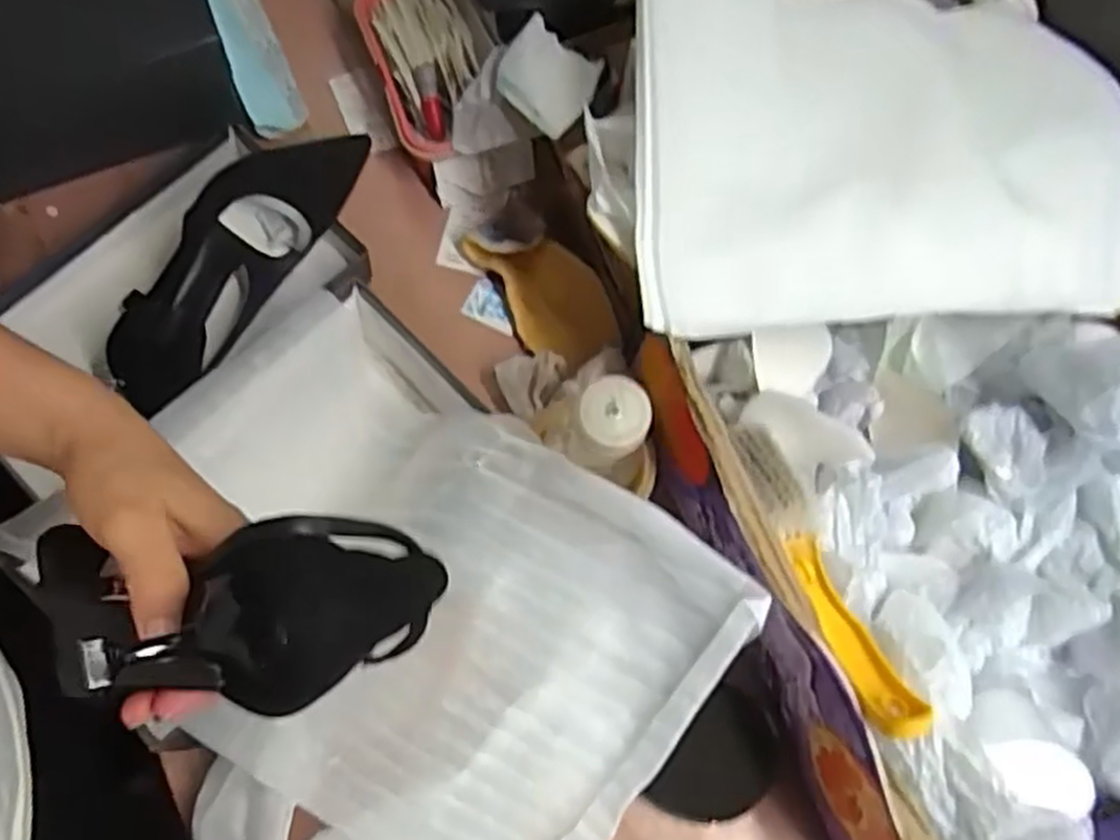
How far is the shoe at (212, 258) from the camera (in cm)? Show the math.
Edges: (365, 137), (136, 411)
Physical size across the view ≈ 26.3 cm
Apparent size = √((365 − 136)² + (411 − 137)²) = 357 px
Focal length ≈ 830 px
Depth = focal length × physical size / apparent size = 830 × 26.3 / 357 = 61.1 cm
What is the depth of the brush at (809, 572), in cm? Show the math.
Edges: (766, 423), (904, 739)
Physical size across the view ≈ 20.2 cm
Apparent size = √((904 − 766)² + (739 − 423)²) = 345 px
Depth = focal length × physical size / apparent size = 830 × 20.2 / 345 = 48.6 cm
